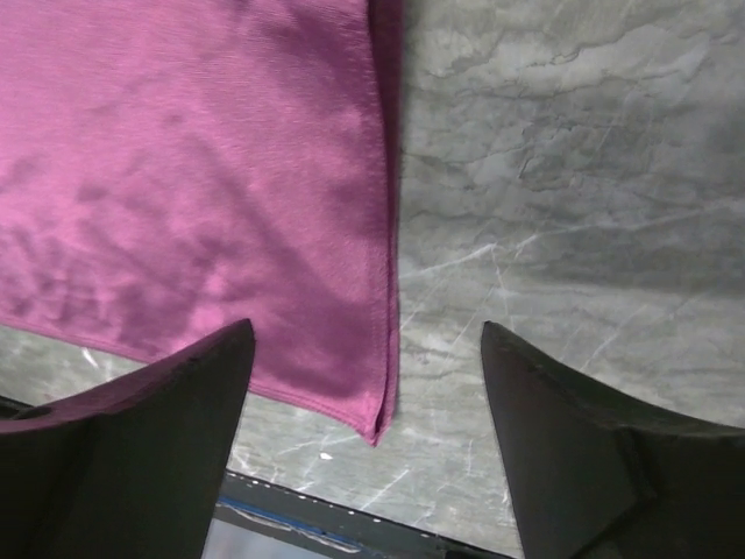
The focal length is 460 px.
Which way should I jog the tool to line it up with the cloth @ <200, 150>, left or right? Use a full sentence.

To grasp the cloth @ <200, 150>, the jaws have to slide left.

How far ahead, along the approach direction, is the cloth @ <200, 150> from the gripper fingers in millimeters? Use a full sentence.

To be level with the cloth @ <200, 150>, the gripper must still advance 64 mm.

